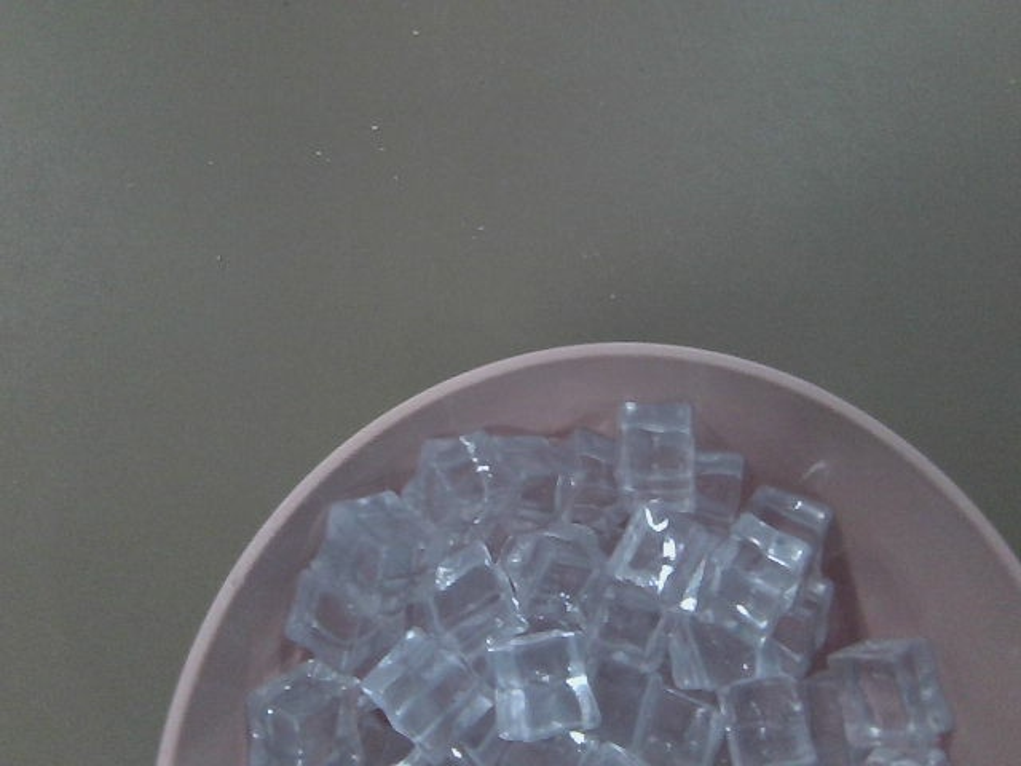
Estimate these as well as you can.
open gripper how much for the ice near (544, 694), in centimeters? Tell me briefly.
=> The breadth of the ice near (544, 694) is about 2.4 centimeters.
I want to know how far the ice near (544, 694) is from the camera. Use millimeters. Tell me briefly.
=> The ice near (544, 694) is at a depth of 195 millimeters.
